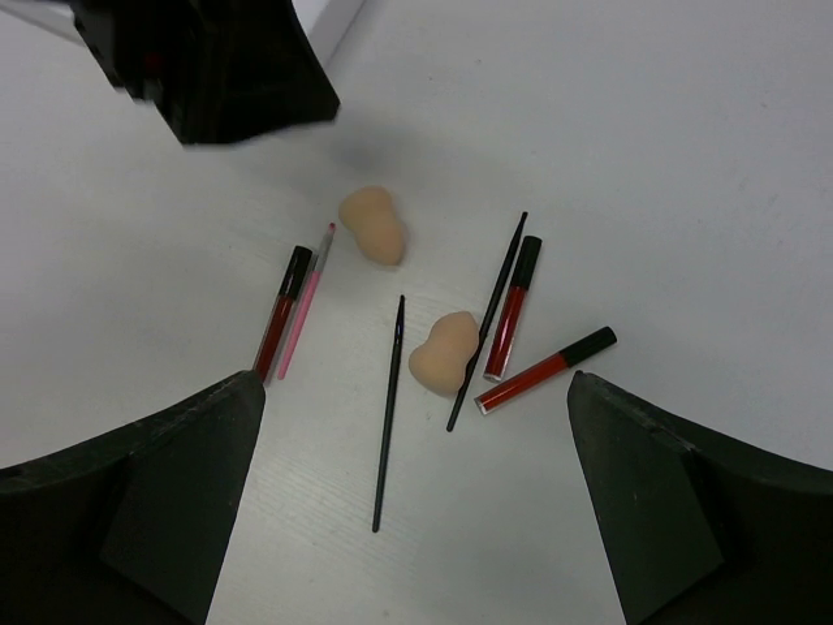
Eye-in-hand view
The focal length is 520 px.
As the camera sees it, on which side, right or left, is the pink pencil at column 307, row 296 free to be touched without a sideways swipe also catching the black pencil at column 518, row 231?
left
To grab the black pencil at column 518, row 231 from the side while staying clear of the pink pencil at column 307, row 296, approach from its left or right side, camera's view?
right
